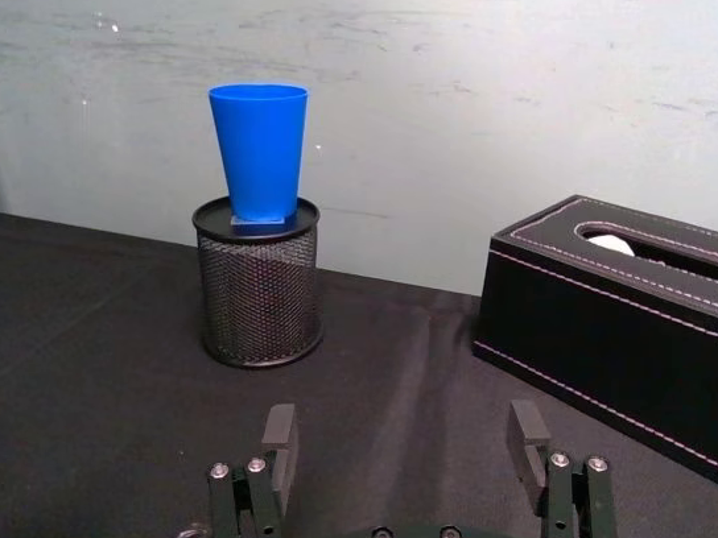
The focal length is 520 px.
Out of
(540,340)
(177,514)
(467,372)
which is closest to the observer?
(177,514)

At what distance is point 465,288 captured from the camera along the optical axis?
2.431 ft

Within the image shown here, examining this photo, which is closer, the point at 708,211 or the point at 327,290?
the point at 327,290

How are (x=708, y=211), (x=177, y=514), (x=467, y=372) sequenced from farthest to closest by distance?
(x=708, y=211) > (x=467, y=372) > (x=177, y=514)

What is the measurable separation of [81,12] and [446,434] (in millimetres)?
797

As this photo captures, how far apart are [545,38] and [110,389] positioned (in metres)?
0.551

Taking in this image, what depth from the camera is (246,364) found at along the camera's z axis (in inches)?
13.93

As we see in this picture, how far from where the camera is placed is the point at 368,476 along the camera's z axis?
0.917 ft

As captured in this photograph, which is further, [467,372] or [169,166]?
[169,166]

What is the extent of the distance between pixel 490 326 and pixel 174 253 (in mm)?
312

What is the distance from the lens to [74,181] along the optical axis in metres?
0.901

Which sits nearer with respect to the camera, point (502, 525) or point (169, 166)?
point (502, 525)

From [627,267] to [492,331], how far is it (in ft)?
0.327

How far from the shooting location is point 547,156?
2.047 feet

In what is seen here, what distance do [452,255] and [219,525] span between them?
0.625 meters

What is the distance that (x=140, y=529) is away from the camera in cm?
24.9

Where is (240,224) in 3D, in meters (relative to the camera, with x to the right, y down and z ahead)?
(-0.077, -0.029, 0.341)

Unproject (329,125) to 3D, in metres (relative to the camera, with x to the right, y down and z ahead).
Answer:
(-0.040, -0.195, 0.700)

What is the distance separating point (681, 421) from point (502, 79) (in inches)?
17.40

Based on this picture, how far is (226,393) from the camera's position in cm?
33.5

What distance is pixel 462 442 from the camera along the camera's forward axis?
0.996ft

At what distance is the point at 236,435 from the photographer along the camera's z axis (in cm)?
30.3

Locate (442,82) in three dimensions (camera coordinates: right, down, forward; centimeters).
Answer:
(10.3, -22.9, 62.6)
